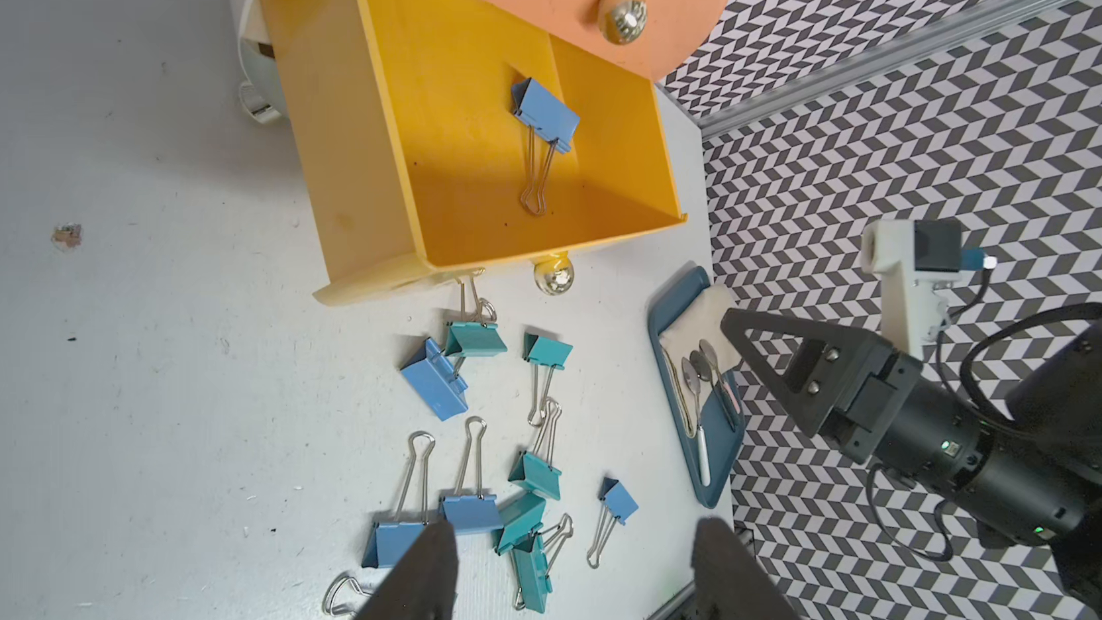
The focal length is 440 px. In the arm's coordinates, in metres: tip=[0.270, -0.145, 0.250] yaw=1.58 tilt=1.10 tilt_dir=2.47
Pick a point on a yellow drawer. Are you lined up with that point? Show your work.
Yellow drawer: at (404, 60)
Spot straight below the gripper: (214, 468)
Offset right in the picture ≈ 0.023 m
Offset up in the picture ≈ 0.201 m
Picture right, in the arm's axes = (cos(yaw), sin(yaw)) = (cos(1.58), sin(1.58)) = (-0.009, 1.000)
Picture up, in the arm's axes = (-sin(yaw), cos(yaw)) = (-1.000, -0.009)
Move = offset right × picture right + offset up × picture up = 0.023 × (-0.009, 1.000) + 0.201 × (-1.000, -0.009) = (-0.201, 0.021) m
Target = tip + move = (0.270, -0.145) + (-0.201, 0.021) = (0.069, -0.124) m
Length of the move = √((-0.201)² + 0.021²) = 0.202 m
Lined up (within 0.02 m)? 0.202 ≥ 0.02, so no
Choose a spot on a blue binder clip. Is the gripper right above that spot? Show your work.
Blue binder clip: at (395, 535)
Spot straight below the gripper: (214, 468)
Offset right in the picture ≈ 0.106 m
Offset up in the picture ≈ -0.045 m
Picture right, in the arm's axes = (cos(yaw), sin(yaw)) = (cos(1.58), sin(1.58)) = (-0.009, 1.000)
Picture up, in the arm's axes = (-sin(yaw), cos(yaw)) = (-1.000, -0.009)
Move = offset right × picture right + offset up × picture up = 0.106 × (-0.009, 1.000) + (-0.045) × (-1.000, -0.009) = (0.044, 0.106) m
Target = tip + move = (0.270, -0.145) + (0.044, 0.106) = (0.314, -0.039) m
Length of the move = √(0.044² + 0.106²) = 0.115 m
Lined up (within 0.02 m)? 0.115 ≥ 0.02, so no
